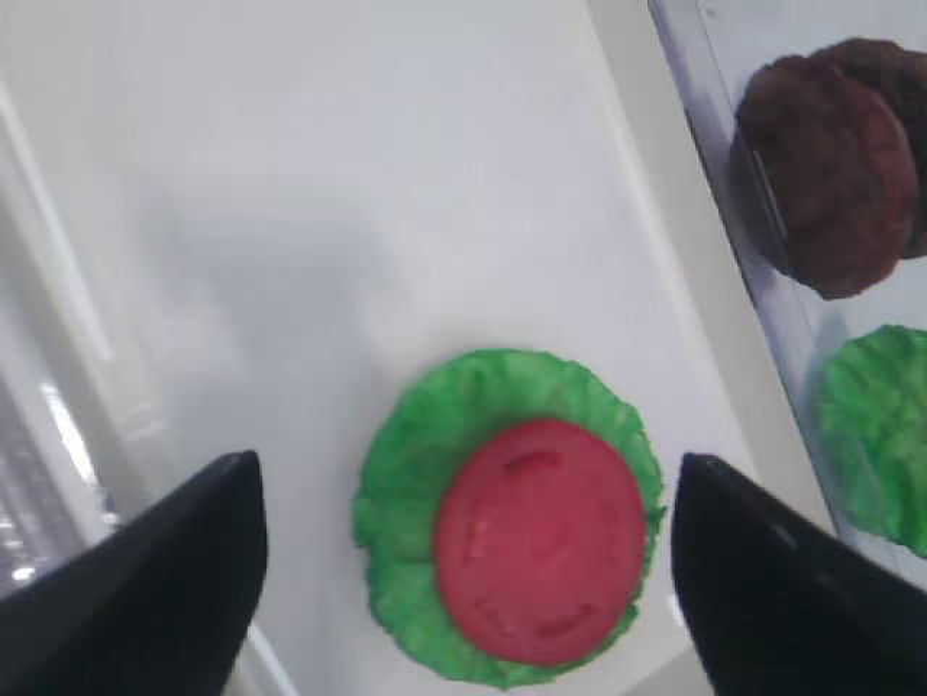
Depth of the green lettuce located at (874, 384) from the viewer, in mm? Around 318 mm.
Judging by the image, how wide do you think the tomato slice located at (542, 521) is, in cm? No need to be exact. Around 7 cm.
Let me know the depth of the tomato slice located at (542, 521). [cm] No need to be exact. Around 22 cm.
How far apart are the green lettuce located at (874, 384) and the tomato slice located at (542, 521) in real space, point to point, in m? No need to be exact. Around 0.19 m.
